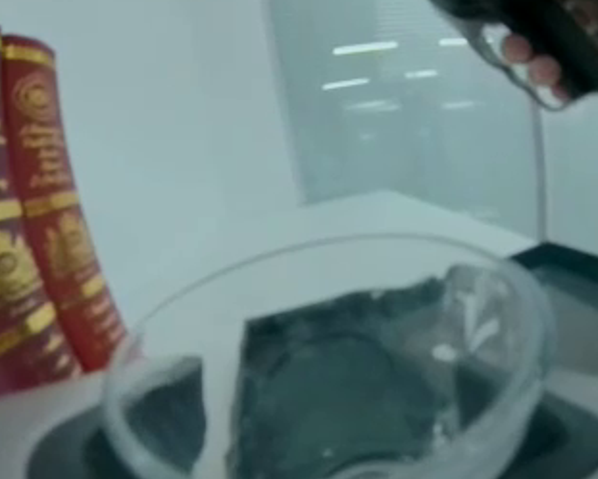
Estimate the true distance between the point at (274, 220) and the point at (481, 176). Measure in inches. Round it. roughly 33 inches
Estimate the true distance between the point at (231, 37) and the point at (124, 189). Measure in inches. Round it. roughly 28 inches
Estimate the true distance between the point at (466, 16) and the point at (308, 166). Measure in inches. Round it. roughly 36 inches
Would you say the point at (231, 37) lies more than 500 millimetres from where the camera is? yes
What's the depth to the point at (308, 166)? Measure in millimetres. The camera is 990 millimetres from the point at (308, 166).
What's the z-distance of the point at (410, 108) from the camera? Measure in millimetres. It's about 945 millimetres away.
